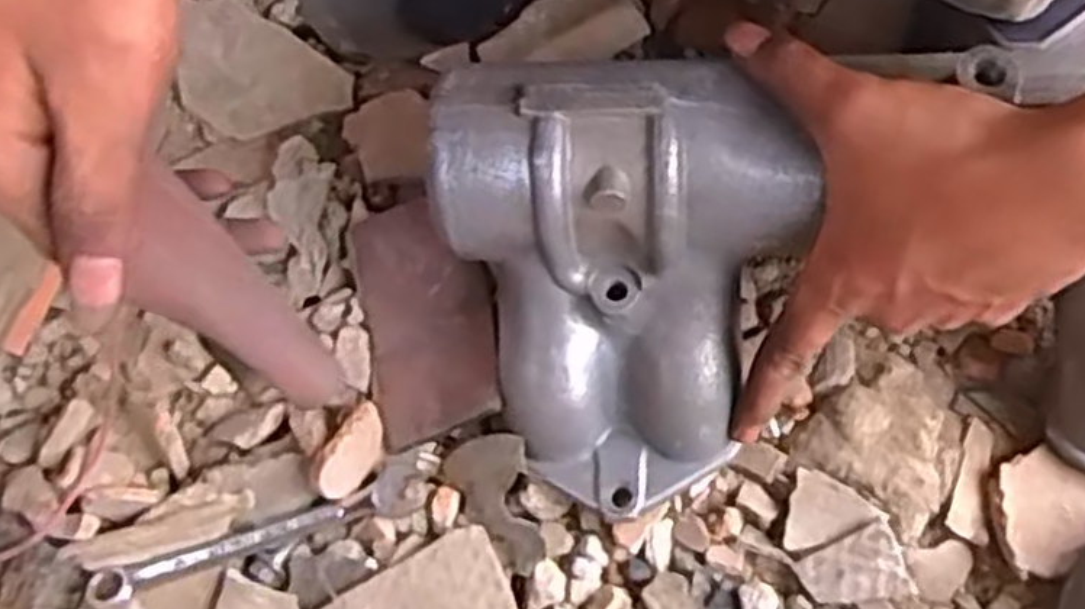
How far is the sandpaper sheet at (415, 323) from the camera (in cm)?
43.2
